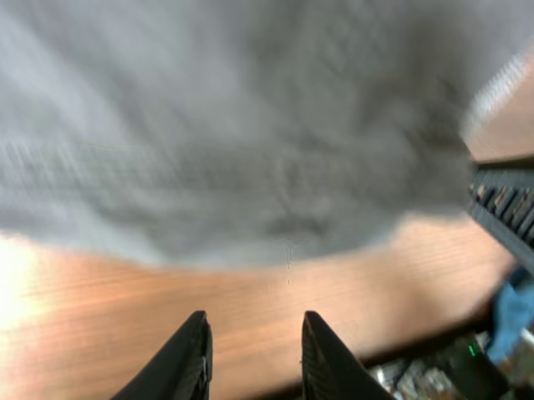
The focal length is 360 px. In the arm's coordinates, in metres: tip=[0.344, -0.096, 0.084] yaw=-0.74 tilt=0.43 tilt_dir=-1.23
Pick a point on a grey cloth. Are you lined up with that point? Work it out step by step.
Grey cloth: pixel (160, 132)
Going straight down, the gripper lands at: (178, 153)
Error right in the picture ≈ -0.007 m
Error up in the picture ≈ 0.012 m
Picture right, in the arm's axes = (cos(yaw), sin(yaw)) = (cos(-0.74), sin(-0.74)) = (0.738, -0.674)
Picture up, in the arm's axes = (-sin(yaw), cos(yaw)) = (0.674, 0.738)
Move = error right * picture right + error up * picture up = -0.007 * (0.738, -0.674) + 0.012 * (0.674, 0.738) = (0.003, 0.014) m
New position = tip + move = (0.344, -0.096) + (0.003, 0.014) = (0.347, -0.082) m
Length of the move = sqrt(0.003^2 + 0.014^2) = 0.014 m
Lined up (within 0.02 m)? 0.014 < 0.02, so yes
